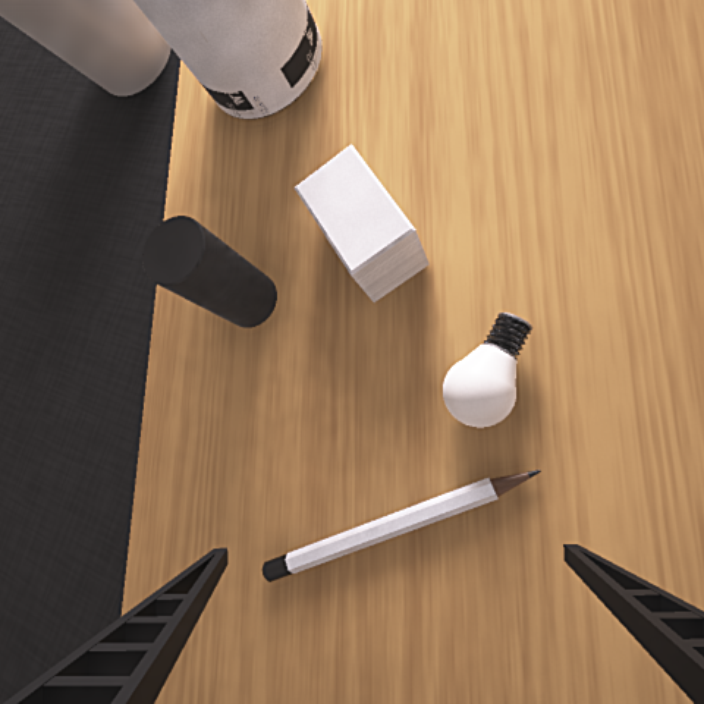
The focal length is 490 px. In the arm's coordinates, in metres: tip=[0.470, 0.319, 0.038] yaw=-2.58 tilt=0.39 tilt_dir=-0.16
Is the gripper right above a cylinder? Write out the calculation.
Cylinder: pixel (207, 272)
Spot straight below the gripper: (429, 527)
Gap right in the picture ≈ -0.069 m
Gap up in the picture ≈ 0.095 m
Picture right, in the arm's axes = (cos(yaw), sin(yaw)) = (cos(-2.58), sin(-2.58)) = (-0.846, -0.533)
Picture up, in the arm's axes = (-sin(yaw), cos(yaw)) = (0.533, -0.846)
Move = gap right × picture right + gap up × picture up = -0.069 × (-0.846, -0.533) + 0.095 × (0.533, -0.846) = (0.109, -0.044) m
Goal = tip + move = (0.470, 0.319) + (0.109, -0.044) = (0.579, 0.275) m
Distance to move = √(0.109² + (-0.044)²) = 0.118 m
Lined up (within 0.02 m)? 0.118 ≥ 0.02, so no
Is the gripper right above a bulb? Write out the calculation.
Bulb: pixel (487, 374)
Spot straight below the gripper: (429, 527)
Gap right in the picture ≈ 0.028 m
Gap up in the picture ≈ 0.053 m
Picture right, in the arm's axes = (cos(yaw), sin(yaw)) = (cos(-2.58), sin(-2.58)) = (-0.846, -0.533)
Picture up, in the arm's axes = (-sin(yaw), cos(yaw)) = (0.533, -0.846)
Move = gap right × picture right + gap up × picture up = 0.028 × (-0.846, -0.533) + 0.053 × (0.533, -0.846) = (0.005, -0.060) m
Goal = tip + move = (0.470, 0.319) + (0.005, -0.060) = (0.475, 0.259) m
Distance to move = √(0.005² + (-0.060)²) = 0.060 m
Lined up (within 0.02 m)? 0.060 ≥ 0.02, so no
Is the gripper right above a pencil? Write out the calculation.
Pencil: pixel (393, 525)
Spot straight below the gripper: (429, 527)
Gap right in the picture ≈ -0.012 m
Gap up in the picture ≈ 0.002 m
Picture right, in the arm's axes = (cos(yaw), sin(yaw)) = (cos(-2.58), sin(-2.58)) = (-0.846, -0.533)
Picture up, in the arm's axes = (-sin(yaw), cos(yaw)) = (0.533, -0.846)
Move = gap right × picture right + gap up × picture up = -0.012 × (-0.846, -0.533) + 0.002 × (0.533, -0.846) = (0.011, 0.005) m
Goal = tip + move = (0.470, 0.319) + (0.011, 0.005) = (0.481, 0.324) m
Distance to move = √(0.011² + 0.005²) = 0.012 m
Lined up (within 0.02 m)? 0.012 < 0.02, so yes
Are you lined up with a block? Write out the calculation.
Block: pixel (363, 223)
Spot straight below the gripper: (429, 527)
Gap right in the picture ≈ -0.013 m
Gap up in the picture ≈ 0.115 m
Picture right, in the arm's axes = (cos(yaw), sin(yaw)) = (cos(-2.58), sin(-2.58)) = (-0.846, -0.533)
Picture up, in the arm's axes = (-sin(yaw), cos(yaw)) = (0.533, -0.846)
Move = gap right × picture right + gap up × picture up = -0.013 × (-0.846, -0.533) + 0.115 × (0.533, -0.846) = (0.072, -0.090) m
Goal = tip + move = (0.470, 0.319) + (0.072, -0.090) = (0.542, 0.229) m
Distance to move = √(0.072² + (-0.090)²) = 0.115 m
Lined up (within 0.02 m)? 0.115 ≥ 0.02, so no
